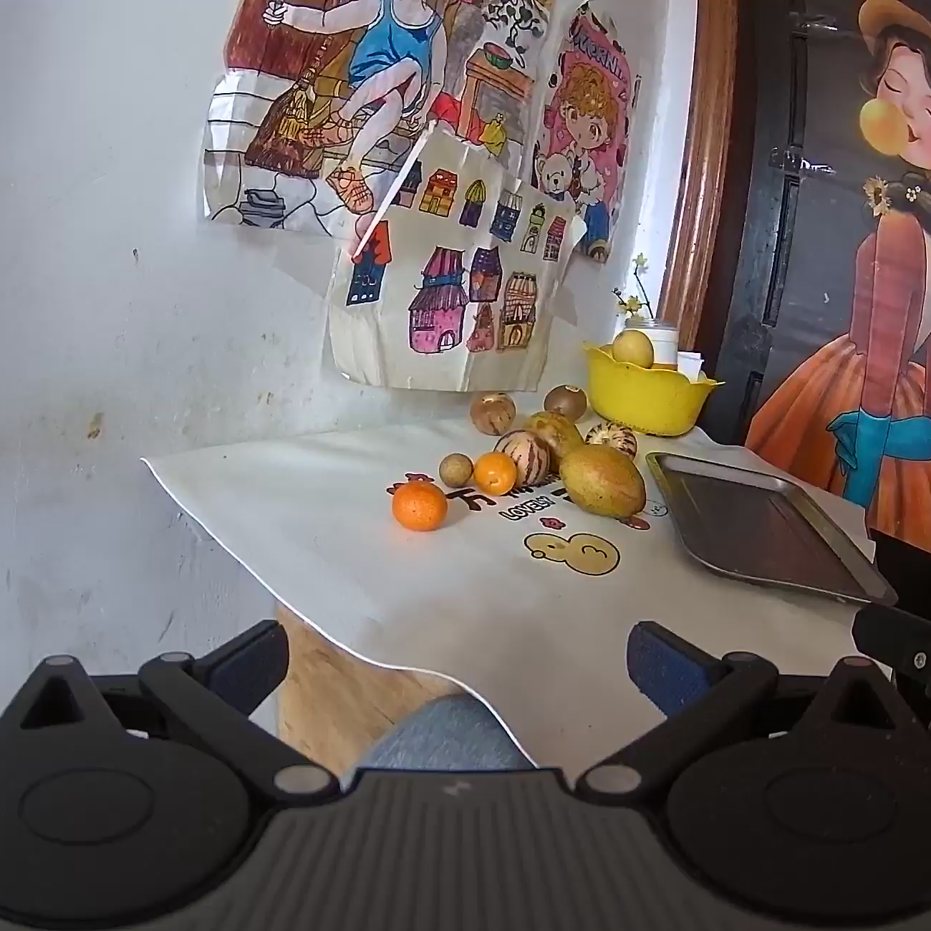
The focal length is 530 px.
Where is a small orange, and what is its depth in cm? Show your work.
Position in the image: (418, 502)
Edges: (392, 505), (447, 505)
Span in pixels = 447 - 392 = 55 px
True span ≈ 3.4 cm
Distance = focal length × true span / span in pixels = 530 × 3.4 / 55 = 32.8 cm
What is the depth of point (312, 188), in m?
0.362
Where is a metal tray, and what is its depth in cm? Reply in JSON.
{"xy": [748, 525], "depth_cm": 45.1}
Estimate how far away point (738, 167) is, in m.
0.771
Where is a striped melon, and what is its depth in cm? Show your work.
Position in the image: (522, 447)
Edges: (512, 431), (542, 483)
Span in pixels = √((542 - 512)² + (483 - 431)²) = 60 px
True span ≈ 4.9 cm
Distance = focal length × true span / span in pixels = 530 × 4.9 / 60 = 43.3 cm
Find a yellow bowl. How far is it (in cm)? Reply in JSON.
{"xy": [657, 402], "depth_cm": 67.4}
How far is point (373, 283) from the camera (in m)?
0.448
